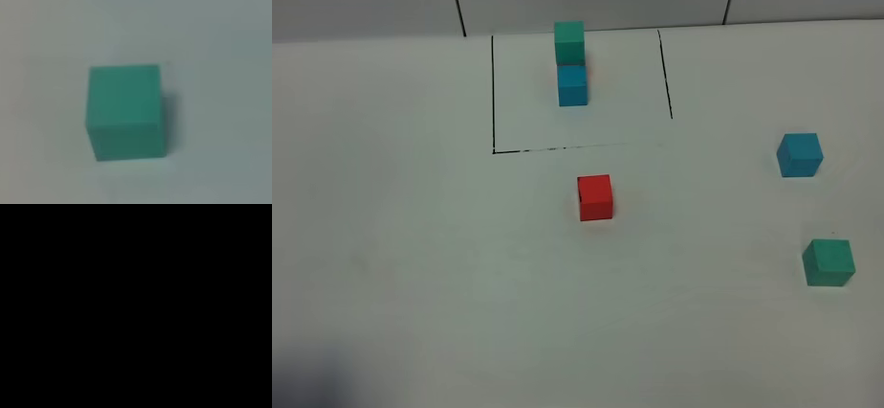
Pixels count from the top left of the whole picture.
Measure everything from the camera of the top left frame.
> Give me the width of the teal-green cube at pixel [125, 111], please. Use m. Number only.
0.042
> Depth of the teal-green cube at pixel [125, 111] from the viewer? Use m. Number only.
0.383
